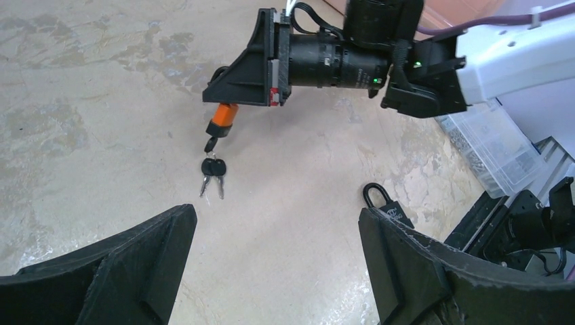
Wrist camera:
From the camera's view, to catch the thin key at (208, 162) before it topples sideways into the padlock, put the support on its left or right side?
Answer:
right
With x increasing rightward in the image, would sorting the list [the thin key at (208, 162), the padlock] by descending x leave it unchanged?
Answer:
no
